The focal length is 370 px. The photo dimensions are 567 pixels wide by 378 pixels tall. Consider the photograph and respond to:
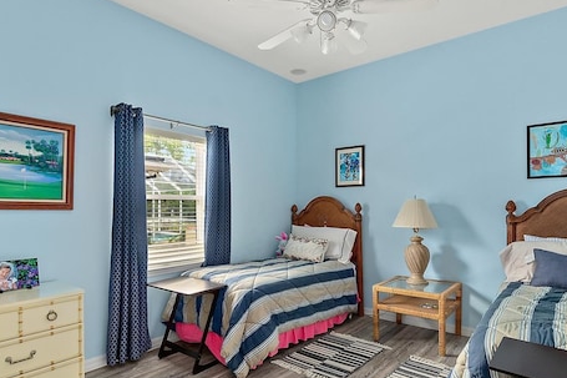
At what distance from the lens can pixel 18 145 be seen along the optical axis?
2509 mm

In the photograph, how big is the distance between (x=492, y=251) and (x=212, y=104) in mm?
3021

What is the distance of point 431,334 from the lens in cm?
346

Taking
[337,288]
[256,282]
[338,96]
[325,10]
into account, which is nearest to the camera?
[325,10]

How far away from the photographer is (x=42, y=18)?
267 centimetres

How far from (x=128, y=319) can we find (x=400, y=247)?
2700 mm

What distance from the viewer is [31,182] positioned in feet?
8.37

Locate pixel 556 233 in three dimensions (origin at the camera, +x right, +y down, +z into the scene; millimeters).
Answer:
(2251, 376, 3031)

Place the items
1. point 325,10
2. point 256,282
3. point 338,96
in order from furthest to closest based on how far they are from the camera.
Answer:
point 338,96
point 256,282
point 325,10

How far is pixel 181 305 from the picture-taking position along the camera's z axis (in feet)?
10.4

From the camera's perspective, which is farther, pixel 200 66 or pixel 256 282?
pixel 200 66

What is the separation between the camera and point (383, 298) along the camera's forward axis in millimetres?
3826

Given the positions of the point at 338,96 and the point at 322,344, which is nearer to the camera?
the point at 322,344

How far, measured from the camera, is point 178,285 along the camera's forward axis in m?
2.88

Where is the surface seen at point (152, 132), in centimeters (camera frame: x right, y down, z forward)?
(-114, -48, 333)

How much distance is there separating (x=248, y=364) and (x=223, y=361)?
0.20 metres

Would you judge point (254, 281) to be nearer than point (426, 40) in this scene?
Yes

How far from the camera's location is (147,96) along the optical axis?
3.27 m

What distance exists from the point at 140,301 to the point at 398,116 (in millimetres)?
3092

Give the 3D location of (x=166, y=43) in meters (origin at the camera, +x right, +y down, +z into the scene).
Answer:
(-1.04, -1.28, 3.45)

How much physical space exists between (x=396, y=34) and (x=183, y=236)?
279 cm

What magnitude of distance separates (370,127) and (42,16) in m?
3.08

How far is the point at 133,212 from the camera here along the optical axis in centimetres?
295
